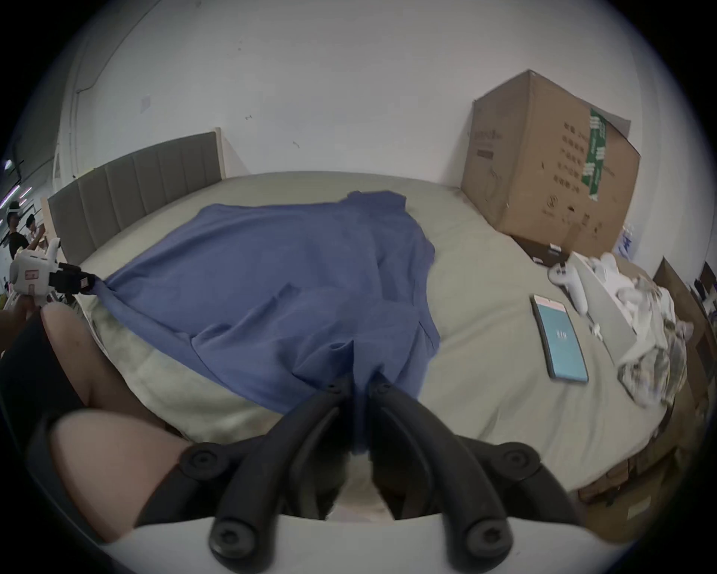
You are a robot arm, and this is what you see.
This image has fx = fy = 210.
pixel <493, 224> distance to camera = 55 centimeters.
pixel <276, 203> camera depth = 56 centimeters.
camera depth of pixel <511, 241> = 46 centimeters.
